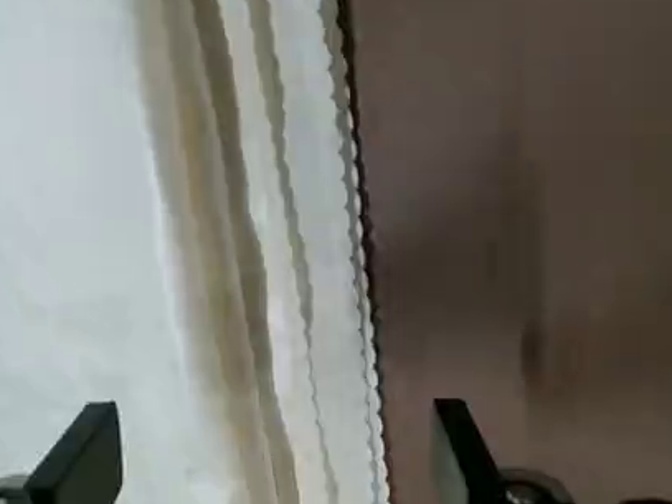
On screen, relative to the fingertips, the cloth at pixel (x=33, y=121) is higher.
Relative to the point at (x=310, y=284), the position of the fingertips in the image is lower.
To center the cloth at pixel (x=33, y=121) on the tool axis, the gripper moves 8.7 centimetres left and 7.0 centimetres up.
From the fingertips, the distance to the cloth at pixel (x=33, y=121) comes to 13.1 centimetres.
